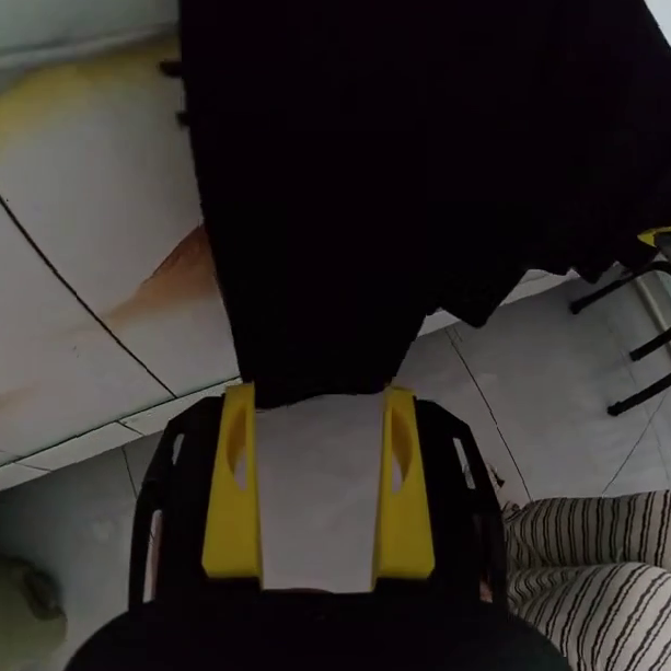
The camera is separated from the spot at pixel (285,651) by 0.033 meters.
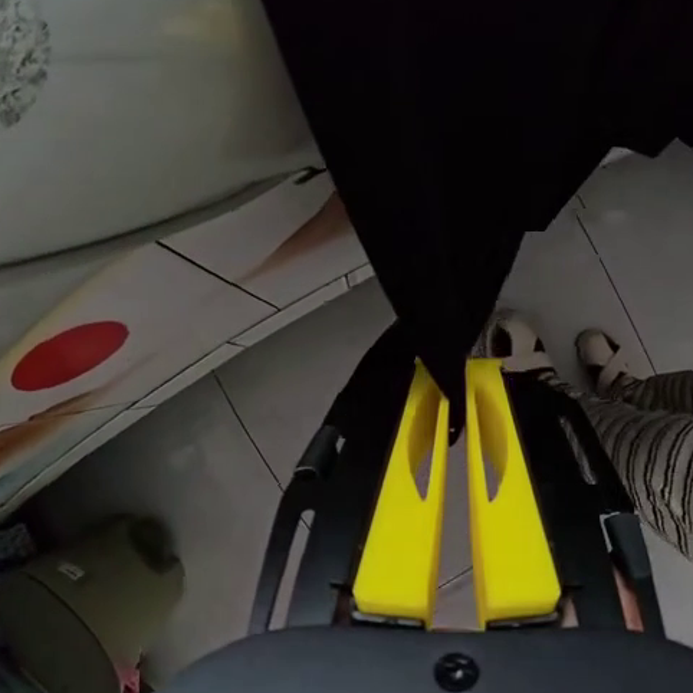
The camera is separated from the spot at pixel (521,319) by 0.771 meters.
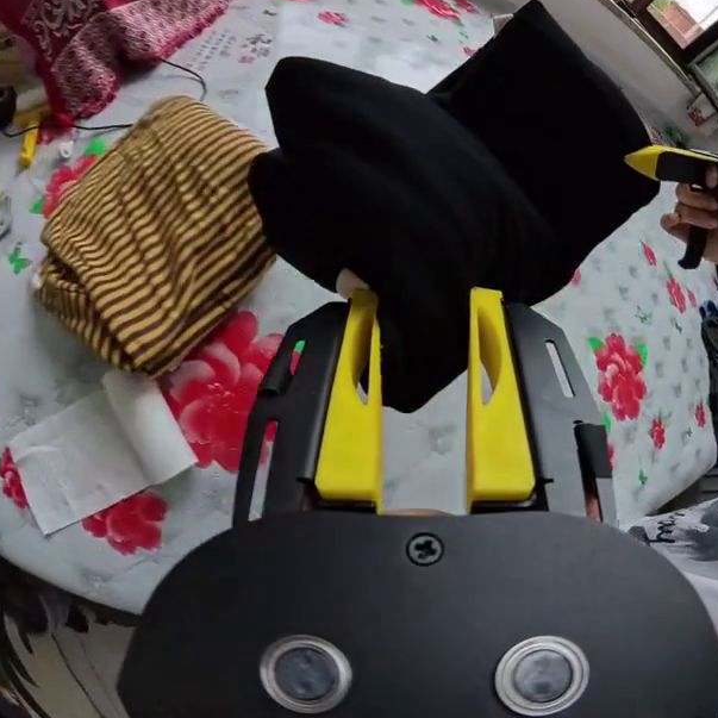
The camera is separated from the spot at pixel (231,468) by 0.347 meters.
